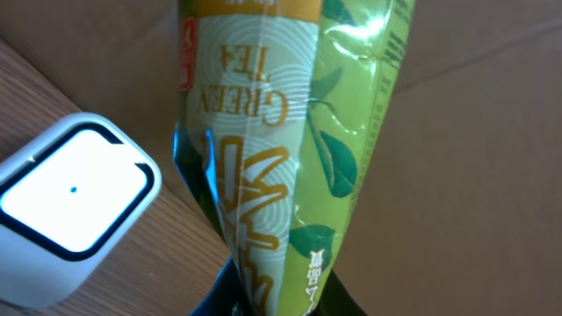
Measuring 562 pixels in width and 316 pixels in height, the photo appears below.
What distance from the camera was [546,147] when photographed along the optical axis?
231mm

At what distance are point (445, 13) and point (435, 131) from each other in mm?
97

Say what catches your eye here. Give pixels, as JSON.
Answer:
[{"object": "green packet", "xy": [290, 158]}]

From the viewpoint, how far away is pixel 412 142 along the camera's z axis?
0.849 feet

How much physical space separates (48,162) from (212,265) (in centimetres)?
22.5

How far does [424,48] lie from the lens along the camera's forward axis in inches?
8.06

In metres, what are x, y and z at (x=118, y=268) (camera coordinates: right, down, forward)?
(-0.154, 0.108, 0.272)

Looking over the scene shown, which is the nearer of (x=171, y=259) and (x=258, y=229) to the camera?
(x=258, y=229)

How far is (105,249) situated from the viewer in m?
0.207

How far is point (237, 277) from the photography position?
6.9 centimetres

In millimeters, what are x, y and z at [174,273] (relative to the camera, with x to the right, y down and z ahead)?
(-115, 130, 314)

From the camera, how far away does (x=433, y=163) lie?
10.42 inches

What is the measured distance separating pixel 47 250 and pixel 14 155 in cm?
6.6

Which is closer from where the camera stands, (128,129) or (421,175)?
(421,175)

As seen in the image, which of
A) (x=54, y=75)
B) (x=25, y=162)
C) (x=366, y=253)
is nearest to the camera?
(x=25, y=162)

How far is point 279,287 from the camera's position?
0.062 m

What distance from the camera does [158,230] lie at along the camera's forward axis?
1.040 feet

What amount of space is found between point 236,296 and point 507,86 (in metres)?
0.249
